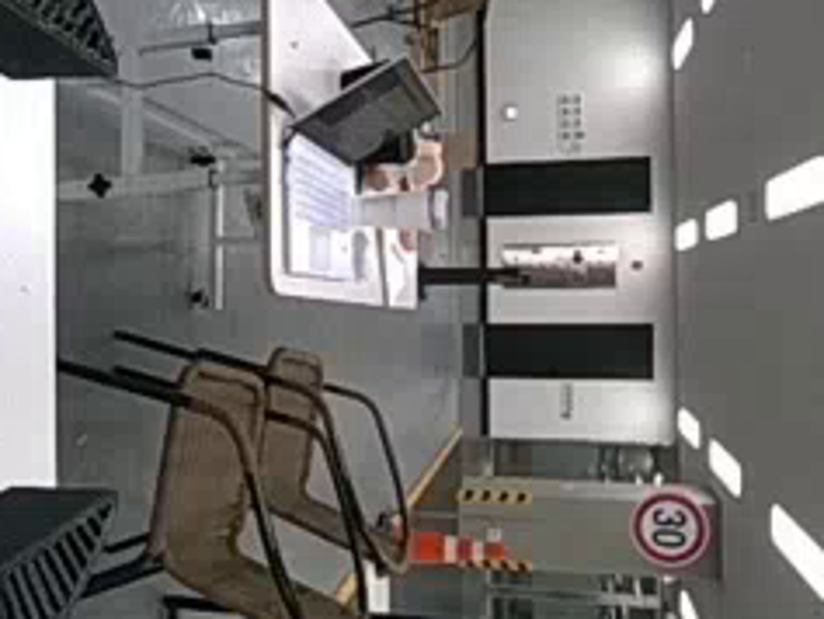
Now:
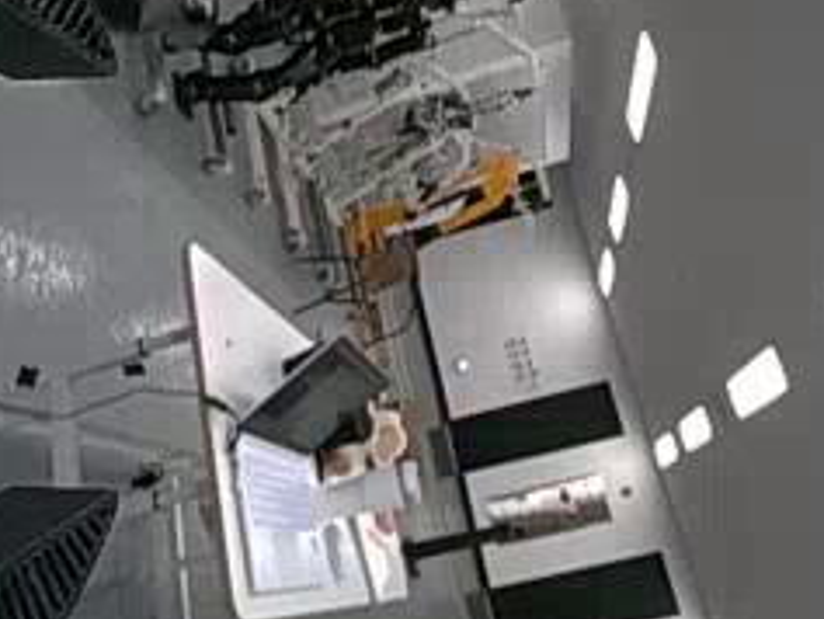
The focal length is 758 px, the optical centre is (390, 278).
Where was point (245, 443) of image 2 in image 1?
[297, 142]
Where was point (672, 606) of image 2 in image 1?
[648, 372]
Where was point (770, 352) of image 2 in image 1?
[819, 161]
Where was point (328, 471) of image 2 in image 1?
[366, 184]
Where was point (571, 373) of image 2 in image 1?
[616, 142]
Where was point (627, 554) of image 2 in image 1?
[622, 320]
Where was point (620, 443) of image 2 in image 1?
[645, 219]
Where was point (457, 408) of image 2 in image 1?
[494, 153]
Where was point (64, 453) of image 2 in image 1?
[131, 122]
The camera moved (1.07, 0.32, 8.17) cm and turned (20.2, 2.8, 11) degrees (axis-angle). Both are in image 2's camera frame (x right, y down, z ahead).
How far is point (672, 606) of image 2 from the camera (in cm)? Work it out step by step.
In image 1: (648, 372)
Lens distortion: small
Corrected for the turn = (648, 372) rotated by (-20.2, -2.8, -11) degrees = (672, 607)
Disparity in y = 607 - 606 = 1 px, too small to triangulate
Depth by eye: about 865.2 cm
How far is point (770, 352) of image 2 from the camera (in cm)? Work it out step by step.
In image 1: (819, 161)
Lens distortion: small
Corrected for the turn = (819, 161) rotated by (-20.2, -2.8, -11) degrees = (764, 355)
Disparity in x = 764 - 770 = -6 px, too small to triangulate
Depth by eye: about 470.8 cm
